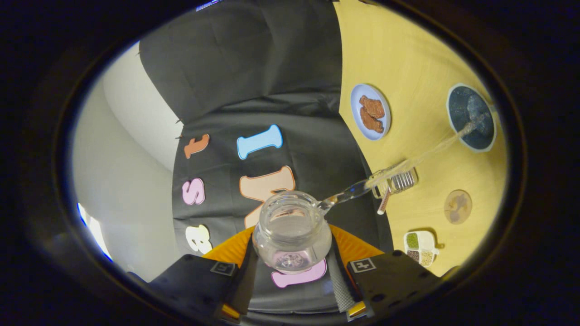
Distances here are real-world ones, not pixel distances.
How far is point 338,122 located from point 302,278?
976 millimetres

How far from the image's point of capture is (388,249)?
0.479 m

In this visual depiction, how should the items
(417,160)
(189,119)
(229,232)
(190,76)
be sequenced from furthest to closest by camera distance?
(189,119) → (190,76) → (229,232) → (417,160)

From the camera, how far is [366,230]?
55.1cm

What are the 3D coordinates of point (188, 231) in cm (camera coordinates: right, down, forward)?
(-71.1, 48.0, 72.1)

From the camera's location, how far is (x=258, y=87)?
100.8 centimetres

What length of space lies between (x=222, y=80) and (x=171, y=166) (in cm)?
249.4

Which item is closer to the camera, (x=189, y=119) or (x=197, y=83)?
(x=197, y=83)

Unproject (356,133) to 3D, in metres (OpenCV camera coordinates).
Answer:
(0.291, -0.191, 0.639)

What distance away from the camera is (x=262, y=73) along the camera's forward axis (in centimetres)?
89.5

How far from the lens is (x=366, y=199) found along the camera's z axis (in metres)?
0.611

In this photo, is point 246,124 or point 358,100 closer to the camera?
point 358,100

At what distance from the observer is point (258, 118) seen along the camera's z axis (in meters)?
0.984

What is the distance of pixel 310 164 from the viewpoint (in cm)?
74.4

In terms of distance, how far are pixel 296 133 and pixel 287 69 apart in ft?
1.995

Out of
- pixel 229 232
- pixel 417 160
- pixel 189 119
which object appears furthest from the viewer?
pixel 189 119

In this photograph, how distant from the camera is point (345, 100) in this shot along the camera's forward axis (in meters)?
0.629

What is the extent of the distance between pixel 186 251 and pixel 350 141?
1335 millimetres

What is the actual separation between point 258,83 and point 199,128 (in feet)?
2.434

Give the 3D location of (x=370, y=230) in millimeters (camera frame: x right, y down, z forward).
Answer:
(338, 314, 546)

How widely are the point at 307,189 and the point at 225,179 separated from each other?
0.495 meters

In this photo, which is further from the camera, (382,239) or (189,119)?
(189,119)

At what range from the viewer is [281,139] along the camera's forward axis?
85.8 centimetres
